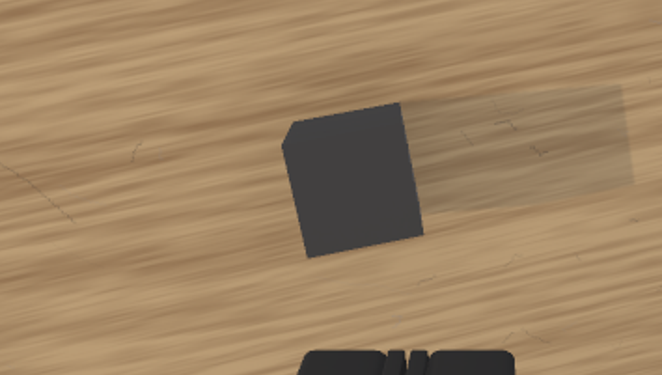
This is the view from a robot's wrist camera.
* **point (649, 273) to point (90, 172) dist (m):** 0.120
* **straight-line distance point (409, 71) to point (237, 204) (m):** 0.045
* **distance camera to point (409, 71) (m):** 0.186
